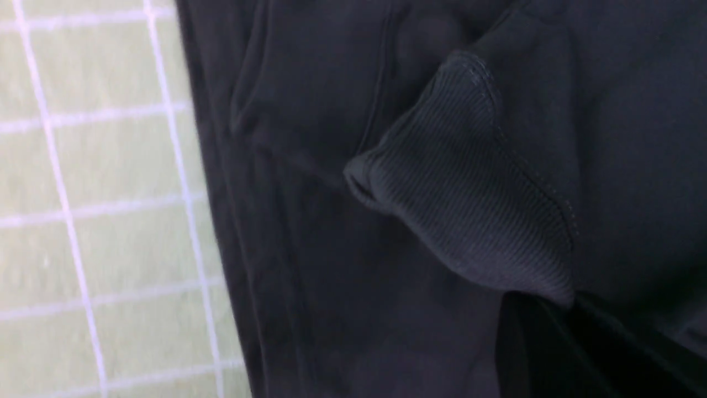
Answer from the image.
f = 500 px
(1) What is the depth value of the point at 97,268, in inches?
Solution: about 8.2 in
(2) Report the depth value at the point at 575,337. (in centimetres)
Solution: about 9.9 cm
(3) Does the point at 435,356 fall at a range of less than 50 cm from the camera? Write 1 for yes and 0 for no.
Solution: 1
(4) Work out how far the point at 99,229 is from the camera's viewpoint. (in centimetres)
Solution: about 20.7 cm
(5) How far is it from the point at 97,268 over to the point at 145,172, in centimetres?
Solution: about 4.5 cm
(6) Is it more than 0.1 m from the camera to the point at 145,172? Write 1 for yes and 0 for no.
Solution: 1
